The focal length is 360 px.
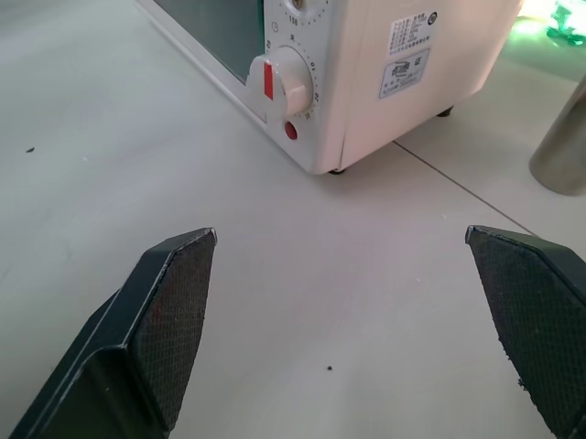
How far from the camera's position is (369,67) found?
0.647 feet

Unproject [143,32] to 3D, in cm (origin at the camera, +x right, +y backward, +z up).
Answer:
(-16.4, -40.5, 21.2)

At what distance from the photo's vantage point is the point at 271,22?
198 millimetres

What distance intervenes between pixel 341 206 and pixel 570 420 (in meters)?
0.199

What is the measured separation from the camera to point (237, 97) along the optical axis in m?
0.302

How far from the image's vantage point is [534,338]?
0.241 feet

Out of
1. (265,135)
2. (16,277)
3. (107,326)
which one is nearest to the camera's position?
(107,326)

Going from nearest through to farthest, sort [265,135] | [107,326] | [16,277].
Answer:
[107,326] < [16,277] < [265,135]

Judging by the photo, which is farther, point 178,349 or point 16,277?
point 16,277

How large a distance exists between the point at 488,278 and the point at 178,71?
0.351m

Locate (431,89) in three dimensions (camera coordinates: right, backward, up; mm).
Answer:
(97, -244, 89)

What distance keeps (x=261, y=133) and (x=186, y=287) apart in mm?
238

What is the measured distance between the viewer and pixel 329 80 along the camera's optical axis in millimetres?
190

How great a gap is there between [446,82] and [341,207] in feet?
0.369

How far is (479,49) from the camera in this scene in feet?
0.803

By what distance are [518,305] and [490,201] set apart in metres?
0.211

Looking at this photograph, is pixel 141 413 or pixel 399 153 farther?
pixel 399 153

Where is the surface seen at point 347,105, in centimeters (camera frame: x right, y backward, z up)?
(3.4, -20.9, 6.6)

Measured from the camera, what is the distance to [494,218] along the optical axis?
0.254 meters

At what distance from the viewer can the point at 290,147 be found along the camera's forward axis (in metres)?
0.246

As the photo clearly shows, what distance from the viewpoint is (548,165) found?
26.7 centimetres

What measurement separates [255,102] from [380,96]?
0.261ft

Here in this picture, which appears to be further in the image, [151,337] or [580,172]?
[580,172]
